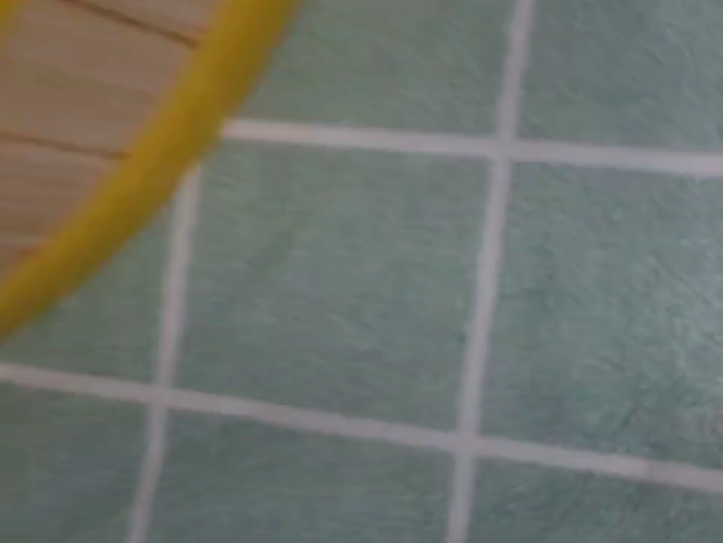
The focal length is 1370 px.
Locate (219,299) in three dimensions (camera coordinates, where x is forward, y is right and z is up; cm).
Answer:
(20.2, -2.1, -0.4)

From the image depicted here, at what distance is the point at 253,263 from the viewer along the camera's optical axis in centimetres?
20.0

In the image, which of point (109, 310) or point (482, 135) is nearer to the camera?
point (482, 135)

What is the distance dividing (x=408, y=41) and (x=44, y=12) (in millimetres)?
53

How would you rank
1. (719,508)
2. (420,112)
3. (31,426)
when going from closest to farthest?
(719,508) < (420,112) < (31,426)

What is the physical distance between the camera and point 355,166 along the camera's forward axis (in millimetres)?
194

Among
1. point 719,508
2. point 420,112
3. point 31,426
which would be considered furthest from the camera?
point 31,426

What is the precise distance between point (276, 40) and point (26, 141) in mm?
43

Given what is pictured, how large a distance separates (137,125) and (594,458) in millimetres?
76

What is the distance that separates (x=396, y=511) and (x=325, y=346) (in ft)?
0.083

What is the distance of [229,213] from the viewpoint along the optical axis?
202mm

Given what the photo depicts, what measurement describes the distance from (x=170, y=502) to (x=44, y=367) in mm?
30

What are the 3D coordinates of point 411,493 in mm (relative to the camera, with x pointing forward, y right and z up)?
(188, 7, -31)

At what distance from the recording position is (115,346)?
0.683 ft

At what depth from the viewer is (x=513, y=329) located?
0.599ft

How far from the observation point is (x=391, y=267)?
0.191 m

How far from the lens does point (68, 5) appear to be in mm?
162

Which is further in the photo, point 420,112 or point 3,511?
point 3,511

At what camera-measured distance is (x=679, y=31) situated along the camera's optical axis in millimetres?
176

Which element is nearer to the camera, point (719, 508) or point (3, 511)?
point (719, 508)

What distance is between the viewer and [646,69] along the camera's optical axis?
6.98 inches

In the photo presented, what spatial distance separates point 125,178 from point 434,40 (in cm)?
4.7

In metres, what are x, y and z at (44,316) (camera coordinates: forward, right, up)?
(0.214, -0.048, -0.007)
